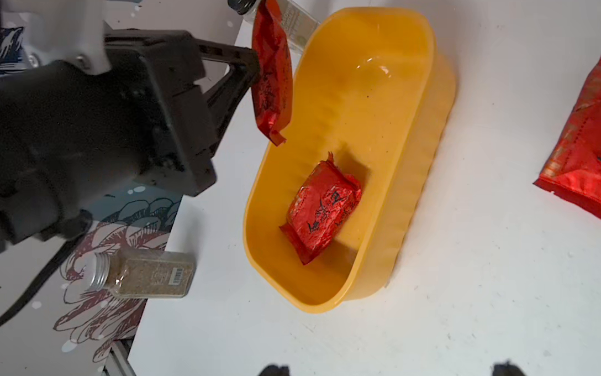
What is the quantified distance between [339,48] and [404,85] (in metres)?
0.078

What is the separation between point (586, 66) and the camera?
0.756 feet

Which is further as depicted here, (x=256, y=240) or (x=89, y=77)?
(x=256, y=240)

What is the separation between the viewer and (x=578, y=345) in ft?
0.679

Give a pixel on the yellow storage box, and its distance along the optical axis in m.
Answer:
(423, 118), 0.276 m

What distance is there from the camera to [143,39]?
190mm

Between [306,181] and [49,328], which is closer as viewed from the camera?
[306,181]

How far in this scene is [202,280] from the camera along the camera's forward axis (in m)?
0.564

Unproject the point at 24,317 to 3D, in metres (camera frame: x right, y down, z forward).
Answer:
(-0.386, 0.172, 0.657)

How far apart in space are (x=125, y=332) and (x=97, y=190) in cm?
63.5

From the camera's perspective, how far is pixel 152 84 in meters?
0.178

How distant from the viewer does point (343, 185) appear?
14.12 inches

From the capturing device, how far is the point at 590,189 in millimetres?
206

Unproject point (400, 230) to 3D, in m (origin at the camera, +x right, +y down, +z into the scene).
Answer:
(0.087, 0.034, 0.307)

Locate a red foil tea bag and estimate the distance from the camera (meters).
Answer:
(270, 83), 0.269 meters

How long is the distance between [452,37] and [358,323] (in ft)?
0.868

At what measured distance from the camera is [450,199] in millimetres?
295

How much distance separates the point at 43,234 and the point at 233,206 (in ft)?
1.214

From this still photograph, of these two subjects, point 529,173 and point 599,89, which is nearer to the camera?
point 599,89
